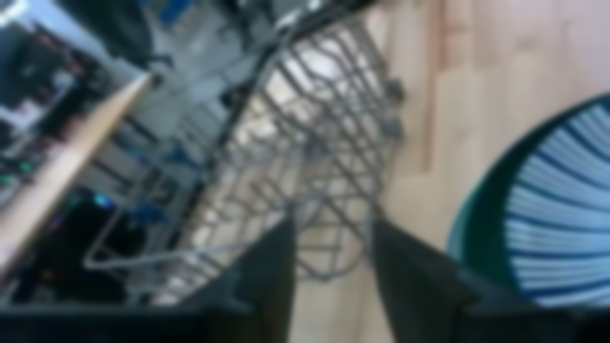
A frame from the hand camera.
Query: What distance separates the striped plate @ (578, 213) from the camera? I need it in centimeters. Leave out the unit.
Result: 21.4
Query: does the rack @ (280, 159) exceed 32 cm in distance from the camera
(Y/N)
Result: Y
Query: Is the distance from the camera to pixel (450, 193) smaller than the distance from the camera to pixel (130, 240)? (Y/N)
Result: Y
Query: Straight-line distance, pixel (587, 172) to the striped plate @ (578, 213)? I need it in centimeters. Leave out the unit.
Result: 3.3
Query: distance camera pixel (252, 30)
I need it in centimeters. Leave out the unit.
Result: 370.8
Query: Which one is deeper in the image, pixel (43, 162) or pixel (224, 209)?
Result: pixel (43, 162)
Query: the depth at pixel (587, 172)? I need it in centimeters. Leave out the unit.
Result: 22.7
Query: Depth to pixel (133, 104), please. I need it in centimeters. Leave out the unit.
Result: 189.9
